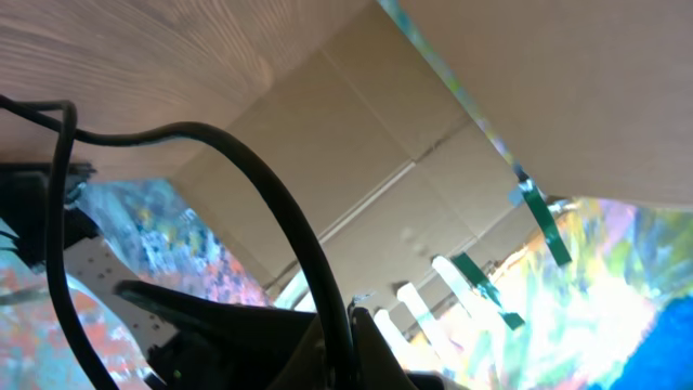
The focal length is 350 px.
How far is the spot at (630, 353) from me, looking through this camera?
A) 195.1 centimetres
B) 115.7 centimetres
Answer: B
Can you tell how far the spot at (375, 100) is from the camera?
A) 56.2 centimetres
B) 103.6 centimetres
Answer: B
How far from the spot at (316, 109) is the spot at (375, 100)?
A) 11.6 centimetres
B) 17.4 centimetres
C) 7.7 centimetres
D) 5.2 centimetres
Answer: B
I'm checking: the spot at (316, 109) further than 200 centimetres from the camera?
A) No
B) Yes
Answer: A
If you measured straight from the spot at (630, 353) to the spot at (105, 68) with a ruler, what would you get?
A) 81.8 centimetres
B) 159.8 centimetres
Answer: B
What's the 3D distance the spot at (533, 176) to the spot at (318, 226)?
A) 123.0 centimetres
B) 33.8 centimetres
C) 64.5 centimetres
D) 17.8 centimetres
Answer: C
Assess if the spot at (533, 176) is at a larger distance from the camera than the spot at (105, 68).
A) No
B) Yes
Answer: B
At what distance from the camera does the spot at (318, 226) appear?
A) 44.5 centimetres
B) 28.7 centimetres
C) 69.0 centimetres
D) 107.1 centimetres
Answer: D
